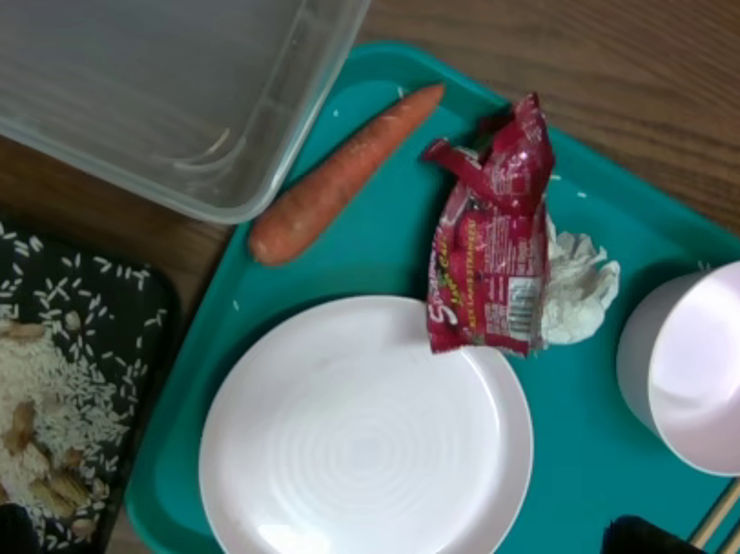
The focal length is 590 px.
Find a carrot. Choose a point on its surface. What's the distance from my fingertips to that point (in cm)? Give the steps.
Where the fingertips would meet: pixel (313, 539), depth ≈ 9.5 cm
Carrot: pixel (305, 210), depth ≈ 29.2 cm
Ahead = object depth - fingertip depth = 29.2 - 9.5 = 19.7 cm
Right of the fingertips ≈ -0.6 cm
Down from the fingertips ≈ -9.3 cm
Total distance = √(ahead² + right² + down²) = √(19.7² + (-0.6)² + (-9.3)²) = 21.8 cm
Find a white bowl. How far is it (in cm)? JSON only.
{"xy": [733, 336], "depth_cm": 36.2}
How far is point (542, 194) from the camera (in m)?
0.299
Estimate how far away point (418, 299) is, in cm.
33.7
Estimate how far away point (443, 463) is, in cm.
34.7
